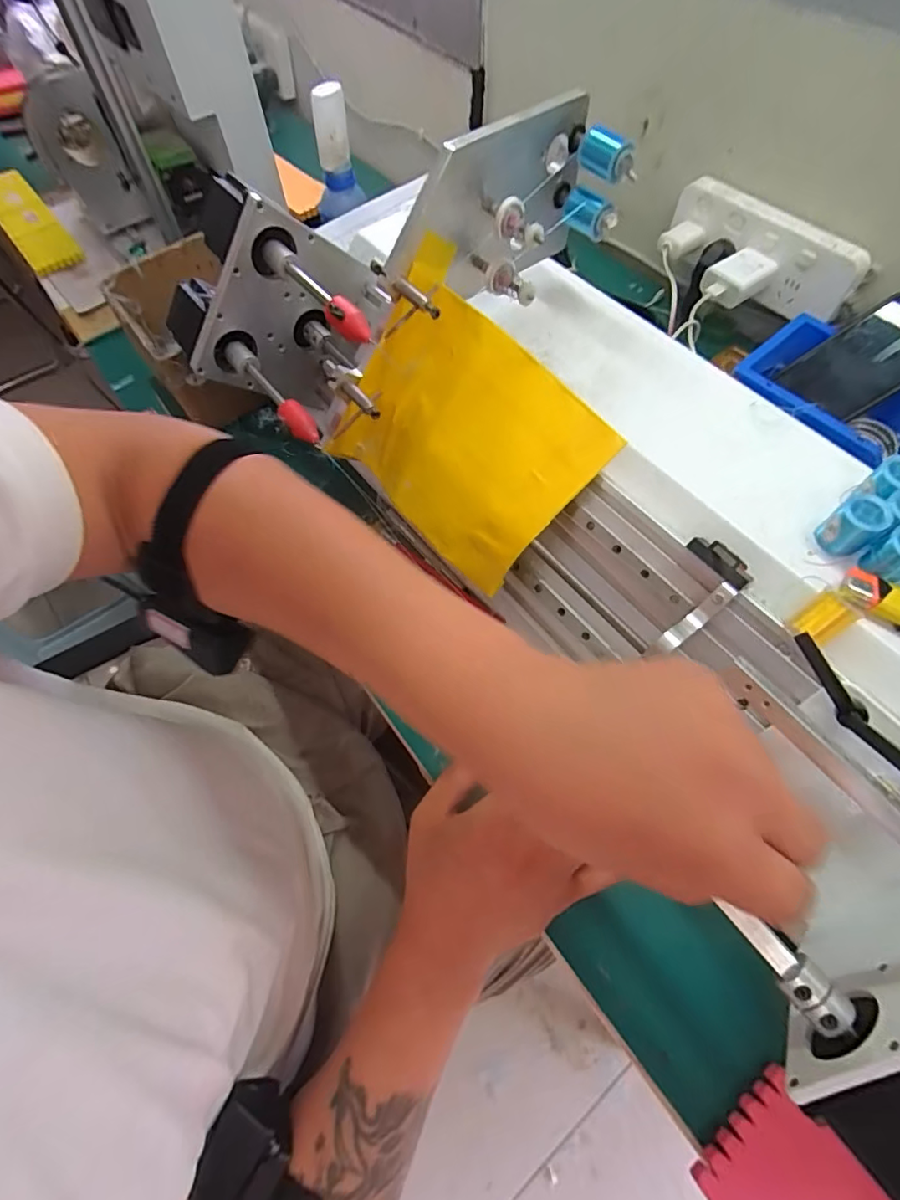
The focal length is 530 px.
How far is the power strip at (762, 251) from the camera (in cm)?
54.2
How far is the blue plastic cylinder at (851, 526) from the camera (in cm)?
31.6
